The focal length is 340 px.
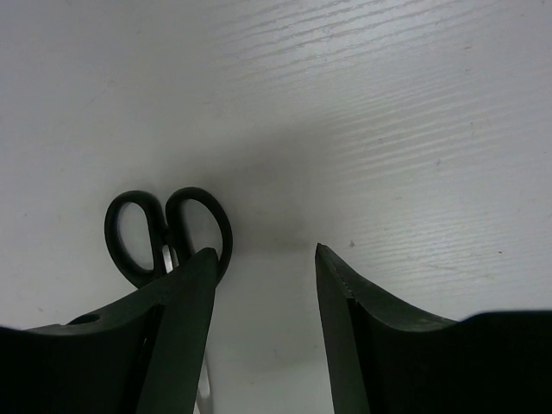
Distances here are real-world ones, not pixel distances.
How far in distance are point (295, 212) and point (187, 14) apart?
0.099 meters

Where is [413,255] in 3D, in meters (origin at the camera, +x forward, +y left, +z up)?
(0.169, -0.068, -0.023)

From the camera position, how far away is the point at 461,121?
0.148 metres

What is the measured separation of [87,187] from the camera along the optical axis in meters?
0.169

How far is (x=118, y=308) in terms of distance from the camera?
82 mm

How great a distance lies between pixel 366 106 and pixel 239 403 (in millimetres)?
185

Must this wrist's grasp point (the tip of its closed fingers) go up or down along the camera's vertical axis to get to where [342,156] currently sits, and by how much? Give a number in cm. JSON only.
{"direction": "up", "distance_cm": 4.3}

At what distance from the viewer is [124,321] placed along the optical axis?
0.230 feet

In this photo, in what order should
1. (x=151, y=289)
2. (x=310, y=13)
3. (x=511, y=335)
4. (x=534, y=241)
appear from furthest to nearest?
(x=534, y=241)
(x=310, y=13)
(x=151, y=289)
(x=511, y=335)

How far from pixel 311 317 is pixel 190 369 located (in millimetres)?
95

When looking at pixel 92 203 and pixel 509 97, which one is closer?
pixel 509 97

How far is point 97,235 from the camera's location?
0.581 feet

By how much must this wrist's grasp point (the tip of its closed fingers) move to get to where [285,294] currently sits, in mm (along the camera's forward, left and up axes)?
(32, -9, -26)

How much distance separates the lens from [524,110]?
145 millimetres

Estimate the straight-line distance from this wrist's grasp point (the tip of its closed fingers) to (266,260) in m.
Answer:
0.026

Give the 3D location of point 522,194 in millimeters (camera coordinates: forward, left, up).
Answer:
(156, -113, 7)

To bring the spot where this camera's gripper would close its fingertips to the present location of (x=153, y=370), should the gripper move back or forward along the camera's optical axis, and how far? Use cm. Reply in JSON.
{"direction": "back", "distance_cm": 7.6}

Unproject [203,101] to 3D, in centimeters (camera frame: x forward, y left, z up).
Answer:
(15.2, 3.3, 4.8)

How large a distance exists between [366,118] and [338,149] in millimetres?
18

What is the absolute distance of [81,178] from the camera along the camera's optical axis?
0.168m

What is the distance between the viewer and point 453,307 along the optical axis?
0.580 feet

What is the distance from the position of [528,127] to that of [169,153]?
16.1cm

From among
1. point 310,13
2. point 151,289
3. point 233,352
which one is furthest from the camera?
point 233,352

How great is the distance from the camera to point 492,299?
0.174 meters

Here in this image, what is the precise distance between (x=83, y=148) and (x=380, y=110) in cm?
14.0

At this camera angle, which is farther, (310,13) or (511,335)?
(310,13)

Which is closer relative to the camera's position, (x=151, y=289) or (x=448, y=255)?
(x=151, y=289)
